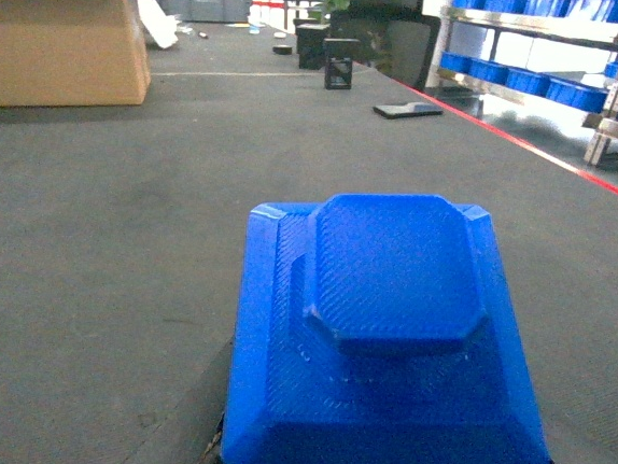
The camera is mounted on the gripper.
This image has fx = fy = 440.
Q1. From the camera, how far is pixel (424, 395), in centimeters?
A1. 6.2 cm.

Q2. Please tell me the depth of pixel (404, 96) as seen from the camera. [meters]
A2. 1.232 m.

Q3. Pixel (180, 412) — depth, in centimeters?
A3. 6.8 cm.

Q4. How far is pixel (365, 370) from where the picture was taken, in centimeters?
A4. 6.3 cm.

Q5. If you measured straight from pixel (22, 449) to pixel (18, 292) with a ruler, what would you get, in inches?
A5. 7.4 in.

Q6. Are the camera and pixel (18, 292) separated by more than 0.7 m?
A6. No.

